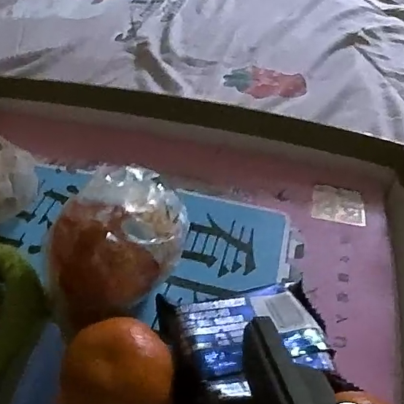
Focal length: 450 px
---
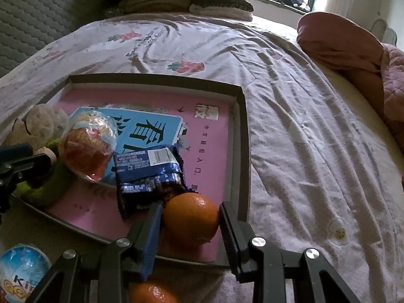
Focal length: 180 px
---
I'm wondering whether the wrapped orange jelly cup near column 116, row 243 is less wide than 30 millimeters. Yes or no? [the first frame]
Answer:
No
